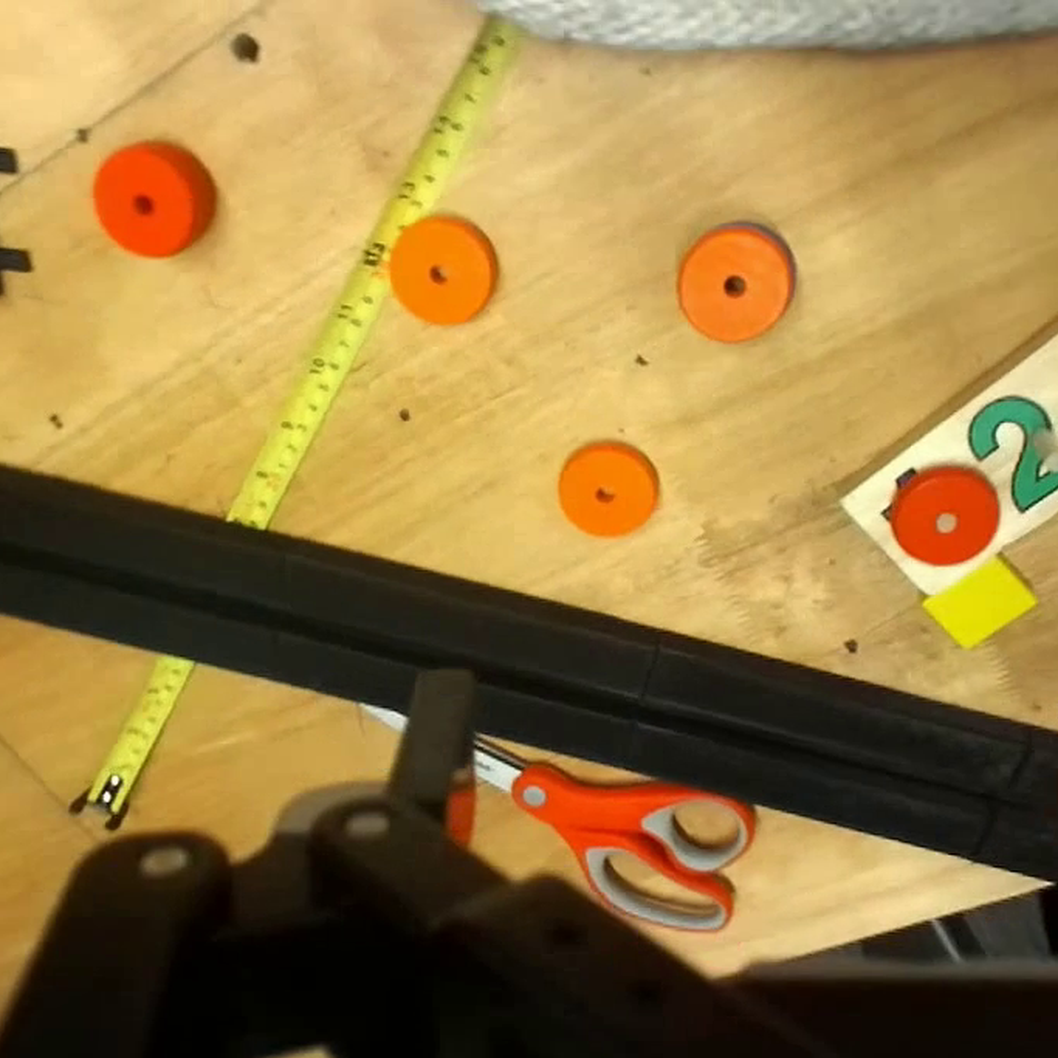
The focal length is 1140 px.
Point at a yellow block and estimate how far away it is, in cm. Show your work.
Position in the image: (987, 598)
Endpoints: (943, 627), (1018, 577)
Span in pixels = sqrt((1018 - 943)**2 + (627 - 577)**2) = 90 px
Real span ~ 3.3 cm
Distance from the camera = focal length * real span / span in pixels = 1140 * 3.3 / 90 = 41.8 cm
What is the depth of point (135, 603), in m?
0.476
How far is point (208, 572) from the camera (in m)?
0.465
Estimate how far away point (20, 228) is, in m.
0.416
